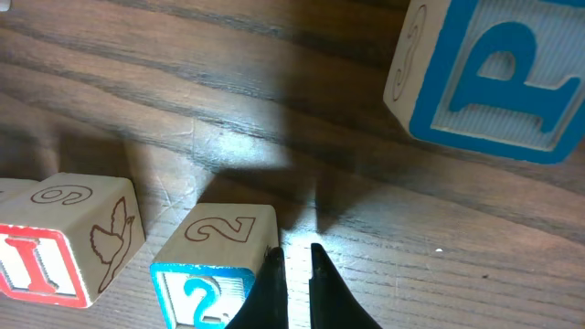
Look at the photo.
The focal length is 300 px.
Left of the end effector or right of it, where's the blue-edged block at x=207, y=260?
Left.

